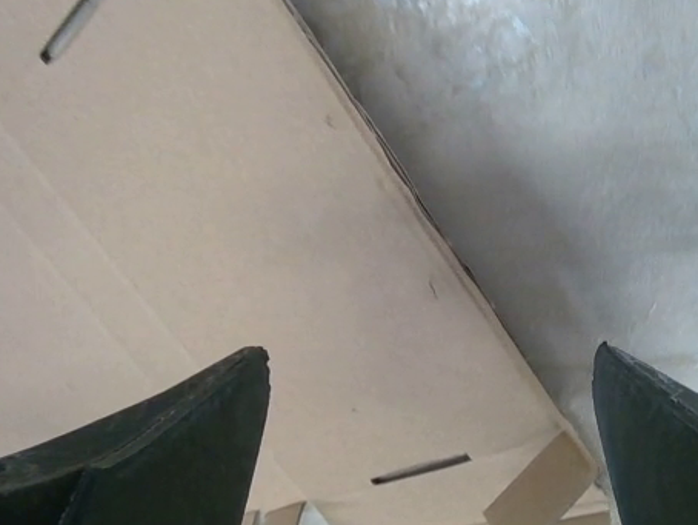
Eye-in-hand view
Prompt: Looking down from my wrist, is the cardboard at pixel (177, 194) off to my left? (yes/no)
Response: yes

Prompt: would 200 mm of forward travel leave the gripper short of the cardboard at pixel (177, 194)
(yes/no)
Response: no

